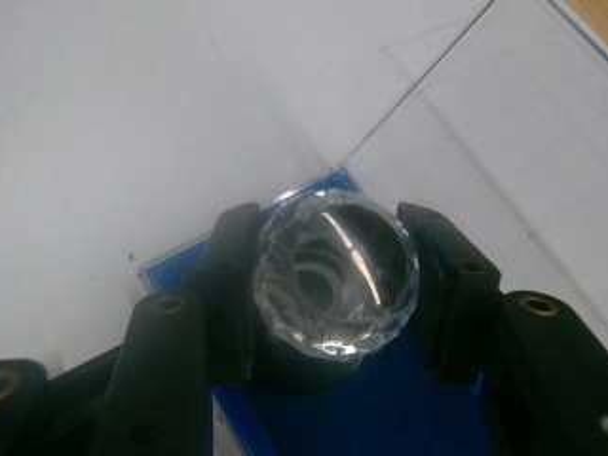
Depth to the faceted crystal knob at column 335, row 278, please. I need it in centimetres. 8.9 cm.
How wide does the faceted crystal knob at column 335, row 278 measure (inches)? 1.3 in.
